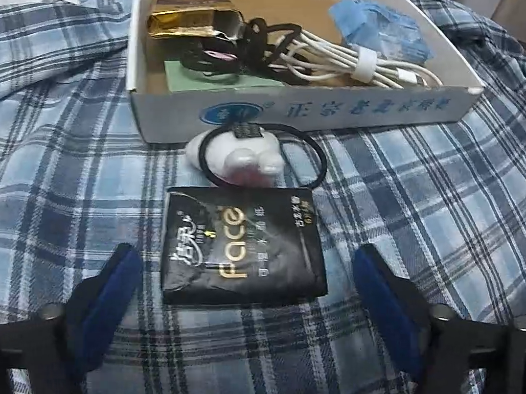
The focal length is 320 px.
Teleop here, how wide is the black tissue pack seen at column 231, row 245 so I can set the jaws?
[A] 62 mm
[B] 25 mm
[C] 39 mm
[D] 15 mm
A
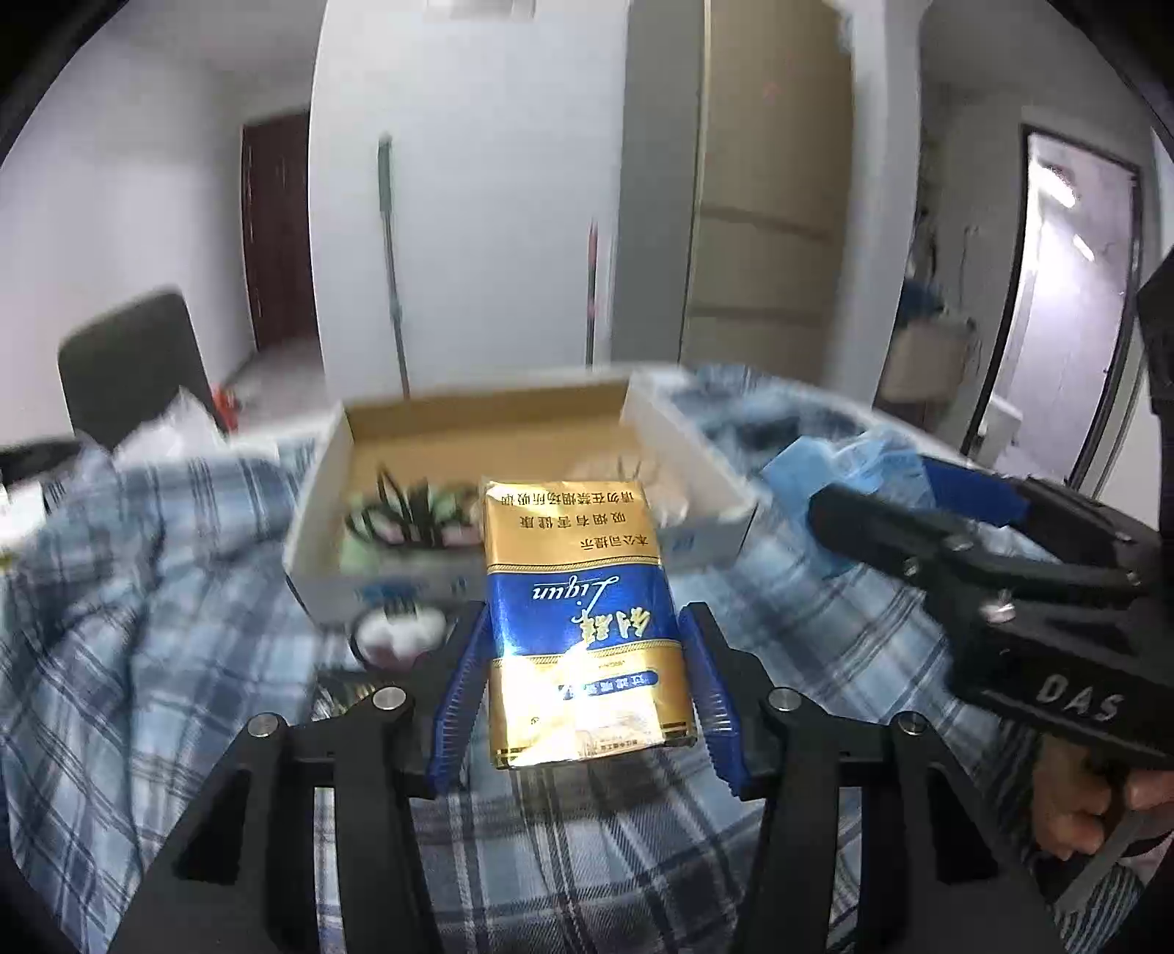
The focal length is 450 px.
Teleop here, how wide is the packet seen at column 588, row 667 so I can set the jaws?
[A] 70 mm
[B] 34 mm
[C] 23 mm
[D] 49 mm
D
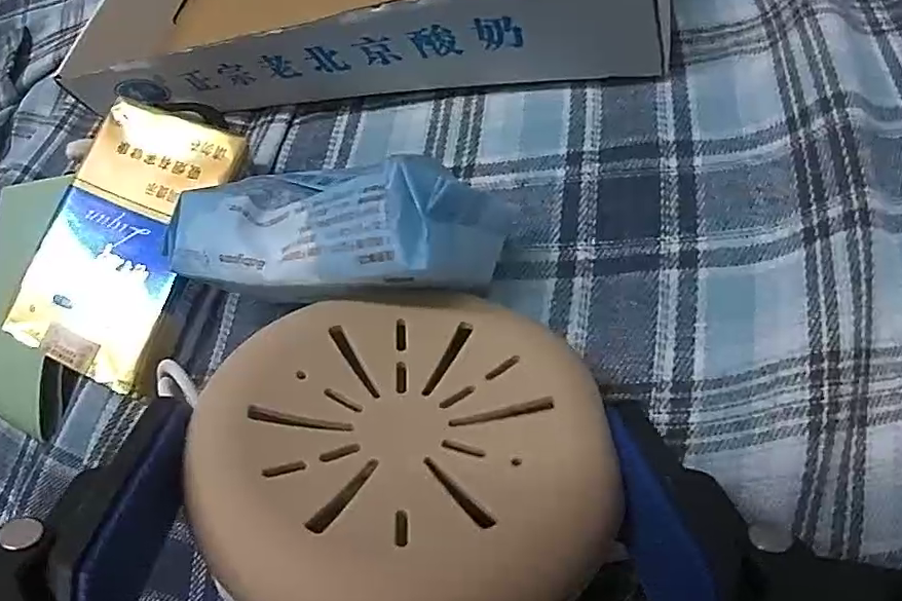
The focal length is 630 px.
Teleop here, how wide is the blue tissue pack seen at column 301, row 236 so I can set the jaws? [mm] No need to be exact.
27 mm.
